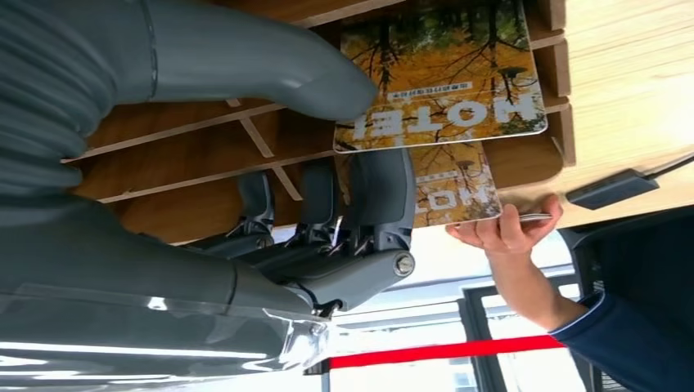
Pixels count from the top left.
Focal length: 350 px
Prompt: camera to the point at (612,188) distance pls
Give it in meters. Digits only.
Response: 0.434

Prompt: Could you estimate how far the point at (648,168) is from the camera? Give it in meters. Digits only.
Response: 0.431

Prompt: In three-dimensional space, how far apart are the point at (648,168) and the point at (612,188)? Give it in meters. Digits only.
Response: 0.049

